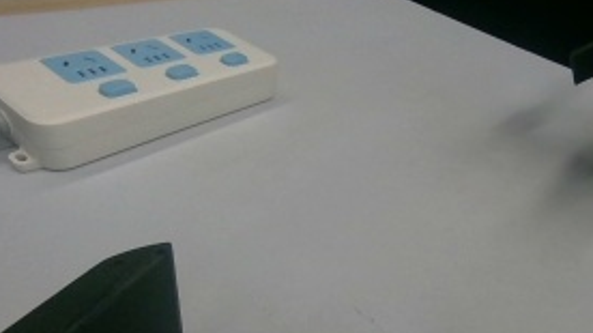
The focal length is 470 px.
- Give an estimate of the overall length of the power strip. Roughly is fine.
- Roughly 0.16 m at its longest.
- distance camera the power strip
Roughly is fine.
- That's 0.24 m.
